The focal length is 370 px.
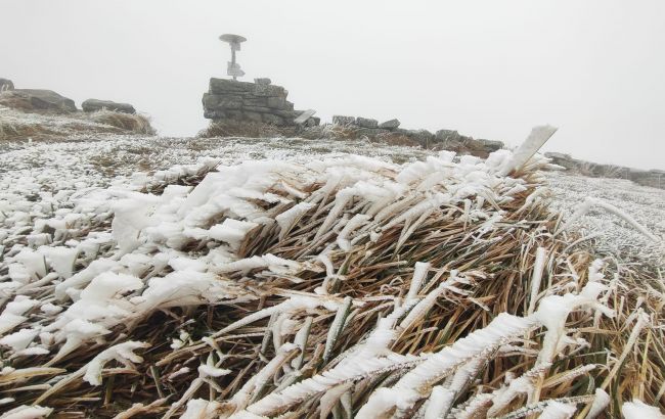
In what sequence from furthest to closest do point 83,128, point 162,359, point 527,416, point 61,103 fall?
1. point 61,103
2. point 83,128
3. point 162,359
4. point 527,416

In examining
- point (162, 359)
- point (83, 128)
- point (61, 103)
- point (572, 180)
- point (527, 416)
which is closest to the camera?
point (527, 416)

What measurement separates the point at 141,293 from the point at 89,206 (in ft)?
2.10

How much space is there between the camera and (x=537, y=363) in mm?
508

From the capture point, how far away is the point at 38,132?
4.27 metres

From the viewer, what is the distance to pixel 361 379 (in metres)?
0.49

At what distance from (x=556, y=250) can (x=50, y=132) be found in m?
5.31

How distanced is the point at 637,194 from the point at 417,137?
5157 mm

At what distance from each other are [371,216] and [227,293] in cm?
38

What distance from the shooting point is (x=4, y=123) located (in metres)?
3.95

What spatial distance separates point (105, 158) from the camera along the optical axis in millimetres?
2217

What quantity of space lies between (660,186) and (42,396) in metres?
9.14

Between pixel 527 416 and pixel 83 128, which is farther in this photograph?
pixel 83 128

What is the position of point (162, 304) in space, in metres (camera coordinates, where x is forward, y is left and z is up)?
(0.66, 0.30, -0.17)

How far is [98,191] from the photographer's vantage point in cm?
142

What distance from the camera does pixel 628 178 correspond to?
770cm

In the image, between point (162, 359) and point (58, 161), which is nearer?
point (162, 359)

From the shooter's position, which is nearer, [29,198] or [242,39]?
[29,198]

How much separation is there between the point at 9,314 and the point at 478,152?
757cm

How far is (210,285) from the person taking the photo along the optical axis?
0.65m

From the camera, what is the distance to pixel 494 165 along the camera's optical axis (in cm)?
123

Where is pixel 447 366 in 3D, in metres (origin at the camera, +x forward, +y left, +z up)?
(0.46, -0.14, -0.19)

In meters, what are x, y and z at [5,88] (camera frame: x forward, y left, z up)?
(11.01, 9.65, 3.58)
